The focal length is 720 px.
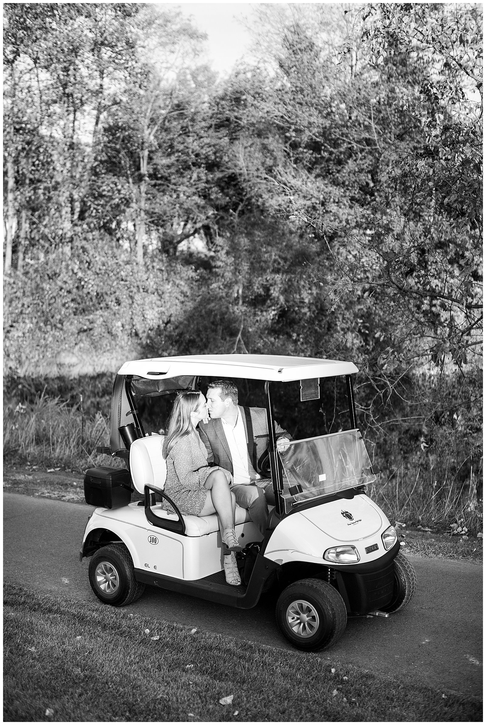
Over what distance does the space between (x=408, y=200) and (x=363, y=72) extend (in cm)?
317

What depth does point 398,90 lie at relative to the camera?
979 cm

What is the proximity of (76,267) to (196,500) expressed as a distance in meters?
10.7

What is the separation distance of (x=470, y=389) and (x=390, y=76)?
4512mm

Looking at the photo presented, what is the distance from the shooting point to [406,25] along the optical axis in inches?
326

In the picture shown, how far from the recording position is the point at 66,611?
4523mm

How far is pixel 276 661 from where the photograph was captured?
12.6ft

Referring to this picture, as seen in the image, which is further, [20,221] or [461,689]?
[20,221]

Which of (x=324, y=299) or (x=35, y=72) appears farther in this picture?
(x=35, y=72)

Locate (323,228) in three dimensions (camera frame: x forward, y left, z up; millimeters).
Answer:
(9055, -1018, 1692)

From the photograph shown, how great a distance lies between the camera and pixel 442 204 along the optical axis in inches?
303

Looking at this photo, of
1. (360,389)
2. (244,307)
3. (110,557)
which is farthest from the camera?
(244,307)

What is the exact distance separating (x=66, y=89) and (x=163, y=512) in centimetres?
1231

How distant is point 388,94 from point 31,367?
8666 mm

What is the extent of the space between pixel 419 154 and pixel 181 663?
243 inches

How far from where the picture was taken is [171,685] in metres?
3.65

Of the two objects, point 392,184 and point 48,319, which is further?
point 48,319

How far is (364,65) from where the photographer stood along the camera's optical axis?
10.4 meters

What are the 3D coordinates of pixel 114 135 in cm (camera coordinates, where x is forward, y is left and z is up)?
(1505, 269, 476)

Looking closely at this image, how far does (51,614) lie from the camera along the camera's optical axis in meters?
4.49

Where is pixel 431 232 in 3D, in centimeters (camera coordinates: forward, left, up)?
(833, -219, 151)

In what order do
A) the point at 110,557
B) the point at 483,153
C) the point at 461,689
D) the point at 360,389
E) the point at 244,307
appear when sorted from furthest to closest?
the point at 244,307, the point at 360,389, the point at 483,153, the point at 110,557, the point at 461,689

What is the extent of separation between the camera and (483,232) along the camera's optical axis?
21.3 feet
